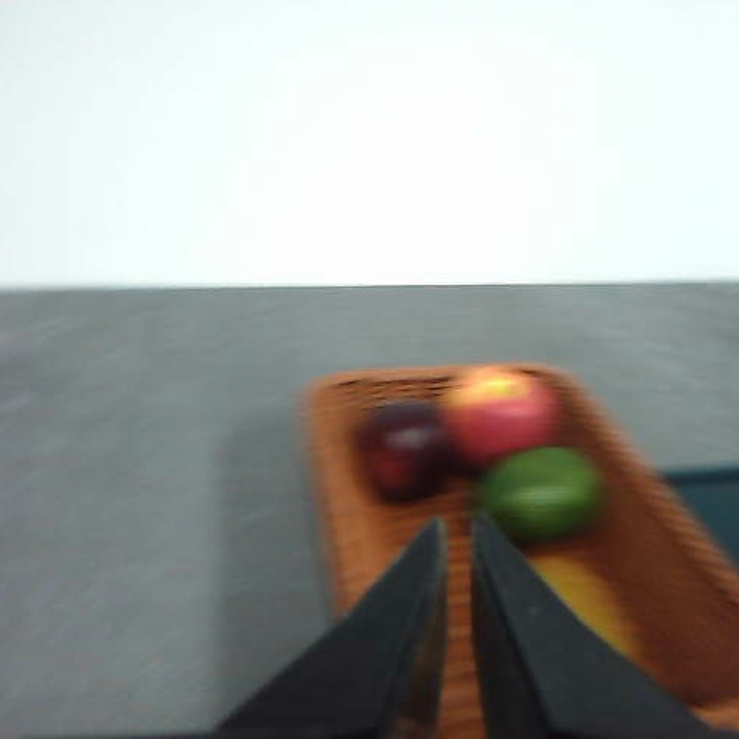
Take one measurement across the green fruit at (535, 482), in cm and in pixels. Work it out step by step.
Real size ≈ 5.2 cm
Endpoints: (527, 452), (552, 538)
Size in the image = √((552 - 527)² + (538 - 452)²) = 90 px
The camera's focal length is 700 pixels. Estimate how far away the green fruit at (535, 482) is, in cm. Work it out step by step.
Depth = focal length · real size / size in the image = 700 · 5.2 / 90 = 40.4 cm
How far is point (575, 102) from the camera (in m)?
0.726
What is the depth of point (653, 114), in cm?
75.8
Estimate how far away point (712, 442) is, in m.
0.574
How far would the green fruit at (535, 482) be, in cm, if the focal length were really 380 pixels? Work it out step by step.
Depth = focal length · real size / size in the image = 380 · 5.2 / 90 = 22.0 cm
